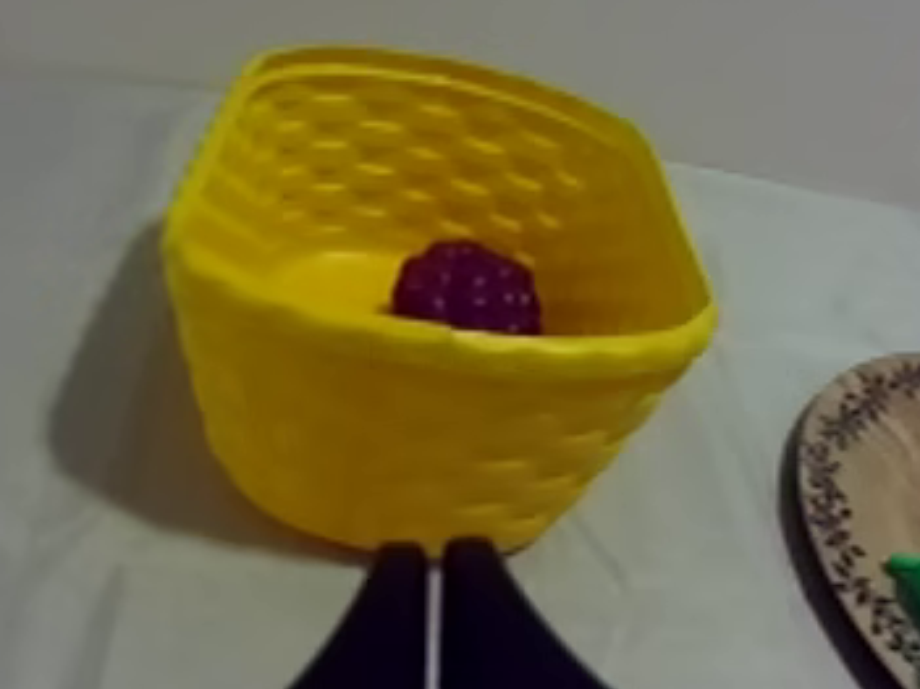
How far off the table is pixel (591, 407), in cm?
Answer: 9.0
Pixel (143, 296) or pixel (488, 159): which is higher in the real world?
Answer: pixel (488, 159)
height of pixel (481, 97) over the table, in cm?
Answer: 9.7
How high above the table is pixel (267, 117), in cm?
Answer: 8.3
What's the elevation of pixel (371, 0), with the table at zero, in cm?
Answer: 7.7
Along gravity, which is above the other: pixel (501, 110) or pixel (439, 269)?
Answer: pixel (501, 110)
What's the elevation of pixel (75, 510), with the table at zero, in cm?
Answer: 0.0
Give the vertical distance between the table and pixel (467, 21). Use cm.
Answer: 7.4
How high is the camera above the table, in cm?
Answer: 28.6
